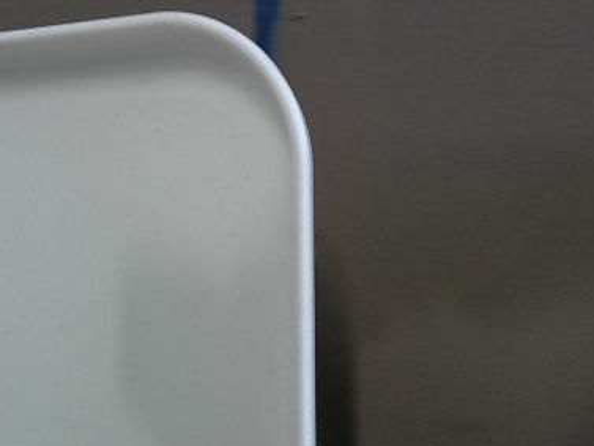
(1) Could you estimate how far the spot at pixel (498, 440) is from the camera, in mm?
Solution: 240 mm.
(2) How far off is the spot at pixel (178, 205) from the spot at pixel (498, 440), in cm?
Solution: 12.9 cm.
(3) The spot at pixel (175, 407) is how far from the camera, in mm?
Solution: 193 mm.
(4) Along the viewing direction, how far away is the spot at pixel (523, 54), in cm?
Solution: 22.8 cm.
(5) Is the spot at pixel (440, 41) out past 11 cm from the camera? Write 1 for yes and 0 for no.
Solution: 1
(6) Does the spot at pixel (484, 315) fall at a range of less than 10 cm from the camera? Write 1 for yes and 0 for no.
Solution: 0
